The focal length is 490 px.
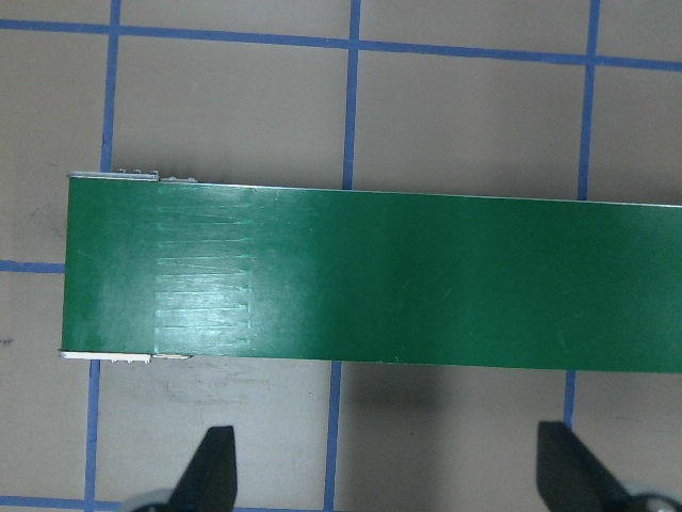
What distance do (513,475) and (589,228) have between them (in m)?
0.263

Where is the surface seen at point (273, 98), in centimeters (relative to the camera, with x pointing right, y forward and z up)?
(-7.5, 49.8, 15.6)

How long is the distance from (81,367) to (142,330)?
123mm

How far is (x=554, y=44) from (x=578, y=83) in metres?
0.047

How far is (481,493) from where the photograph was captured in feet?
1.656

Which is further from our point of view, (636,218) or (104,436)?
(104,436)

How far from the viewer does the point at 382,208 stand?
0.431m

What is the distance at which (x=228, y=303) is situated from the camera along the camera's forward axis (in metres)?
0.427

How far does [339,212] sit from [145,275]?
0.176m

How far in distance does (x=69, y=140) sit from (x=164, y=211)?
15.8 centimetres

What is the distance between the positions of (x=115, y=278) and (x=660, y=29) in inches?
23.27

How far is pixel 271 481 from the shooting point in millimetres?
499

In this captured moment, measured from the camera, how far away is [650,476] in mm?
510

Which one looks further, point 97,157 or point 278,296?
point 97,157

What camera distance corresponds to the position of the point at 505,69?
50.5 centimetres

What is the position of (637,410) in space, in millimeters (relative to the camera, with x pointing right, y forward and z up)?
(302, 509, -163)

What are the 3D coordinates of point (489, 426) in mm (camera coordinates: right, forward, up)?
(146, 505, -177)

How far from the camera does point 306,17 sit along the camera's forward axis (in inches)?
19.65

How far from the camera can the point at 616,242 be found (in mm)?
438

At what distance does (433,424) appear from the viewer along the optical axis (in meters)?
0.503

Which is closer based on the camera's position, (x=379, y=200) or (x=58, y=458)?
(x=379, y=200)
